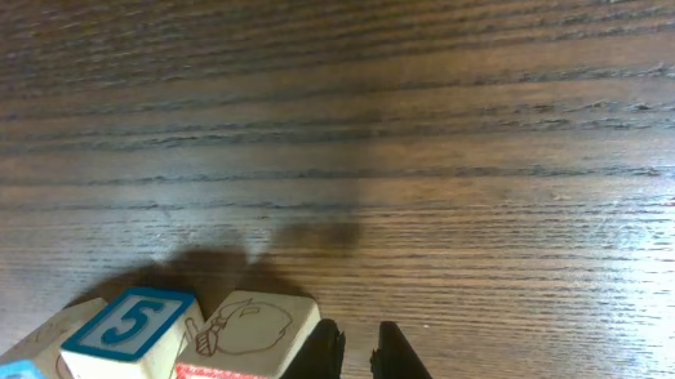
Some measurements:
Point (214, 137) is it farther from camera than point (642, 53)? Reply YES or NO.
YES.
What distance separates point (642, 53) from point (276, 172) in cm?
8.6cm.
Please tell me the depth of point (349, 233) as seen from the camera. Measure in cm.
11.5cm.
